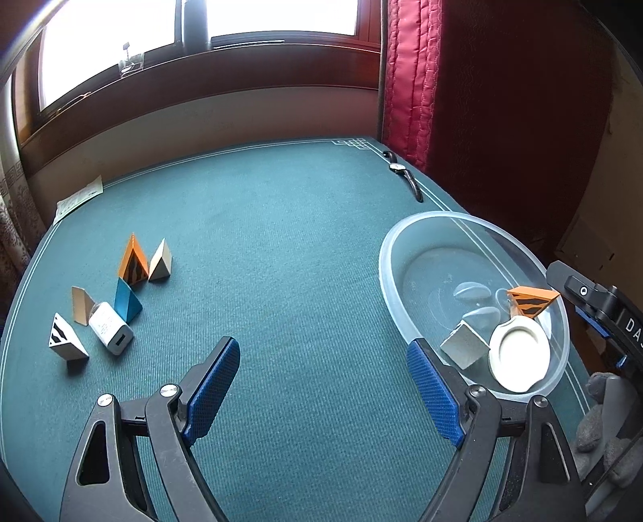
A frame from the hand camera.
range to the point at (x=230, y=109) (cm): 44
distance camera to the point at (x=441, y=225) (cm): 26
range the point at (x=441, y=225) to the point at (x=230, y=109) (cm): 50
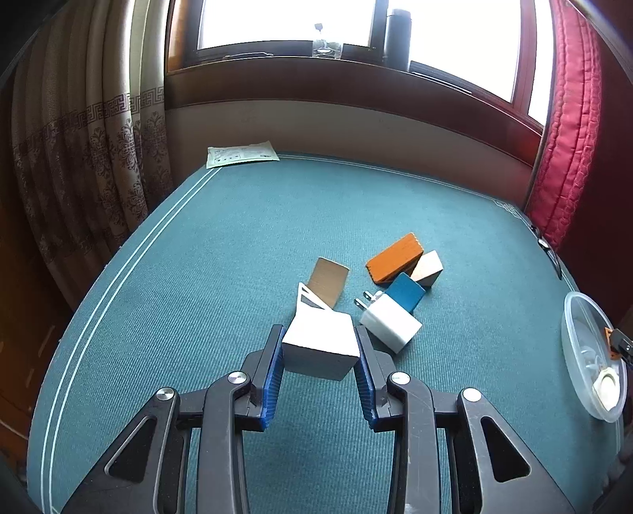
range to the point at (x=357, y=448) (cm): 13
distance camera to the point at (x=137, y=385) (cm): 13
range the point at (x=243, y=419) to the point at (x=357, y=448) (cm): 11
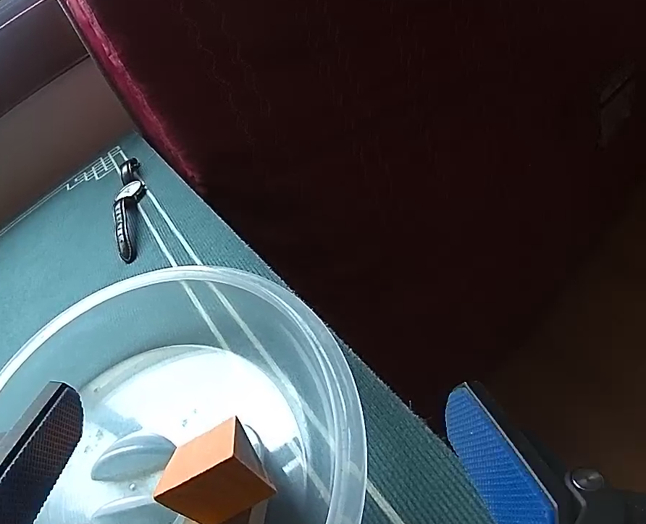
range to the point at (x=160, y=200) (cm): 37
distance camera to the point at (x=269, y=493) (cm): 14
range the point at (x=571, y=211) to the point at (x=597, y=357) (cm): 29
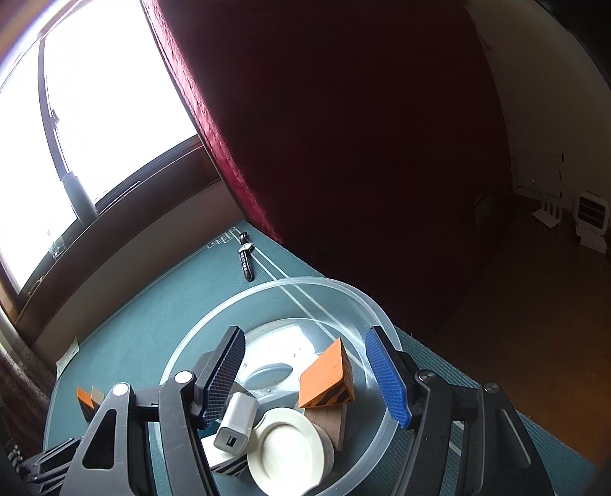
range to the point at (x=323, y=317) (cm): 24
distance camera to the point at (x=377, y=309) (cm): 18
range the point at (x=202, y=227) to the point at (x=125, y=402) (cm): 61
